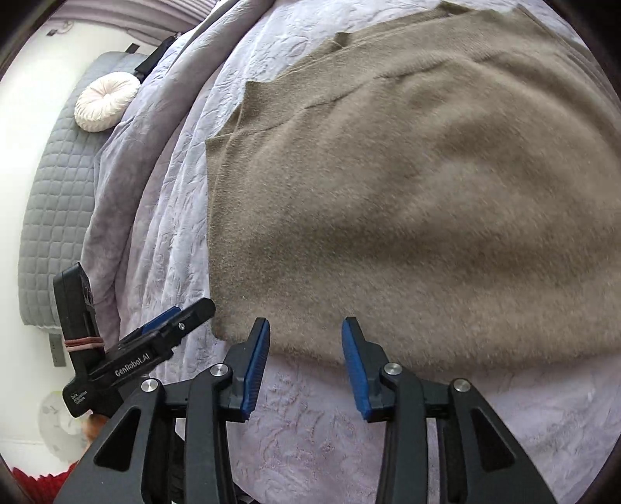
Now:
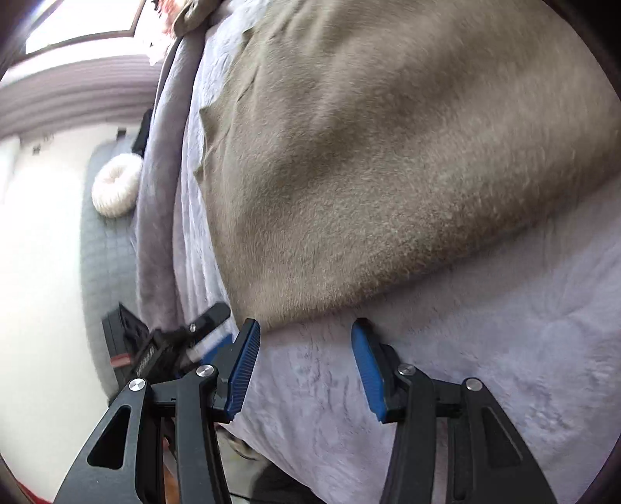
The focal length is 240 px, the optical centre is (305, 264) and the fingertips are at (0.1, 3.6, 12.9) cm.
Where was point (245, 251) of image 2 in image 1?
[251, 266]
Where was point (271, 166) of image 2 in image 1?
[333, 219]
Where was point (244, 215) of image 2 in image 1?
[270, 237]
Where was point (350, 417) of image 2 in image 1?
[315, 440]
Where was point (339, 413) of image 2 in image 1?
[303, 434]
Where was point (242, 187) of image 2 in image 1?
[282, 210]
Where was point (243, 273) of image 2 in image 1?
[240, 283]
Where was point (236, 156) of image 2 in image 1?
[285, 172]
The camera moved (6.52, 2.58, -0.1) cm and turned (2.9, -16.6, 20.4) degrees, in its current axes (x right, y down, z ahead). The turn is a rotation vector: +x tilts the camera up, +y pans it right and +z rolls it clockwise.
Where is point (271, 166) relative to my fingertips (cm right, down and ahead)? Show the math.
In image 1: (333, 219)
Lens distortion: small
With the camera's turn undone = (333, 219) rotated by (-2.9, 16.6, -20.4) degrees = (389, 209)
Shift in x = 389 - 271 = 118 px
Pixels from centre = 389 - 305 = 84 px
Depth = (focal length * move right - pixels from centre * move ahead) / shift = (240 * 6.52 - 84 * (-0.1)) / 118 = (1564.8 - (-8.4)) / 118 = 1573.2 / 118 = 13.3 cm
Right of the camera: about -2.0 cm
Down from the camera: about -5.8 cm
Offset = (right, down, depth) - fingertips = (-2.0, -5.8, 13.3) - (0.1, 3.6, 12.9) = (-2.1, -9.4, 0.4) cm
Between the fingers? no
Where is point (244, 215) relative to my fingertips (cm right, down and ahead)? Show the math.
In image 1: (270, 237)
Lens distortion: small
With the camera's turn undone = (270, 237) rotated by (-2.9, 16.6, -20.4) degrees = (334, 251)
Shift in x = 334 - 244 = 90 px
Pixels from centre = 334 - 305 = 29 px
Depth = (focal length * move right - pixels from centre * move ahead) / shift = (240 * 6.52 - 29 * (-0.1)) / 90 = (1564.8 - (-2.9)) / 90 = 1567.7 / 90 = 17.4 cm
Right of the camera: about -4.6 cm
Down from the camera: about -3.7 cm
Offset = (right, down, depth) - fingertips = (-4.6, -3.7, 17.4) - (0.1, 3.6, 12.9) = (-4.7, -7.3, 4.5) cm
Between the fingers? no
